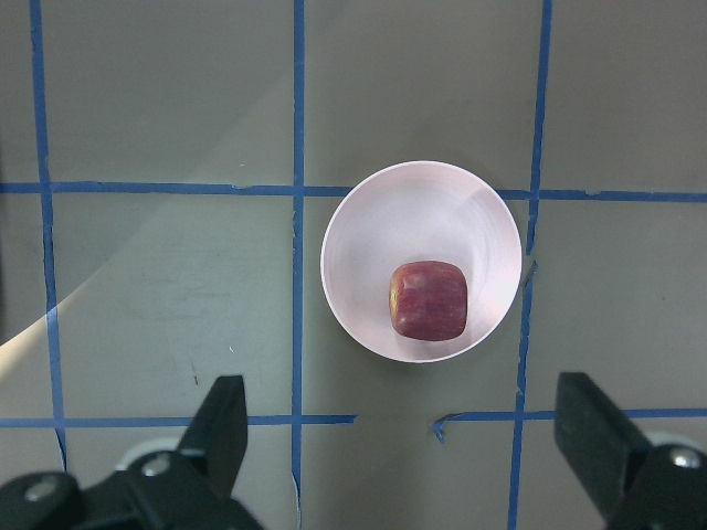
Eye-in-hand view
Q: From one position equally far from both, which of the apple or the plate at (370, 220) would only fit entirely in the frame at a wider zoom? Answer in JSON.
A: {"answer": "the plate"}
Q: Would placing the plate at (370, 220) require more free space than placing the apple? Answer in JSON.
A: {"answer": "yes"}
